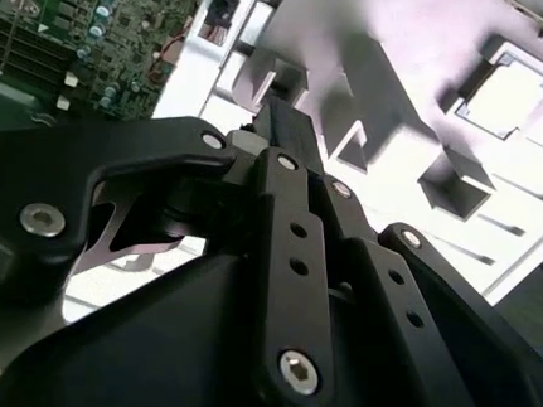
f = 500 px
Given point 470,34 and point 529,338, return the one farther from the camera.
Point 529,338 is more distant.
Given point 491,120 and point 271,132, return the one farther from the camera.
Point 491,120 is more distant.
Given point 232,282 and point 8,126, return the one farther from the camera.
Point 8,126 is more distant.
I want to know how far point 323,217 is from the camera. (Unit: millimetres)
118 mm or so.
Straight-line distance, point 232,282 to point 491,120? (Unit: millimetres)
My estimate is 340 mm.
